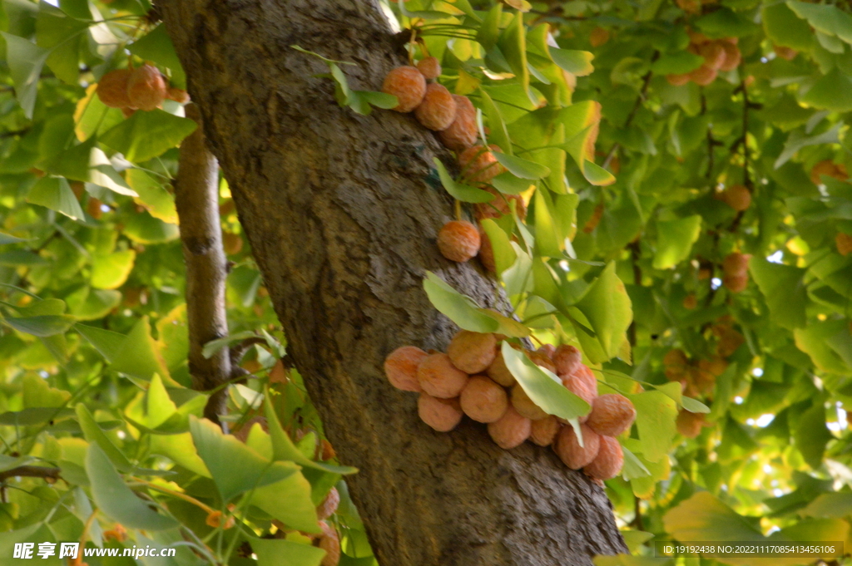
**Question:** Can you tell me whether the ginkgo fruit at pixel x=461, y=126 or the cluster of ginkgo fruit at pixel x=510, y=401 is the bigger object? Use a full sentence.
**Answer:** Of the ginkgo fruit at pixel x=461, y=126 and the cluster of ginkgo fruit at pixel x=510, y=401, the one you would call bigger is the cluster of ginkgo fruit.

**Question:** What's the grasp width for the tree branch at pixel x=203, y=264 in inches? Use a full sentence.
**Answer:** To grasp the tree branch at pixel x=203, y=264, the gripper must open about 1.0in.

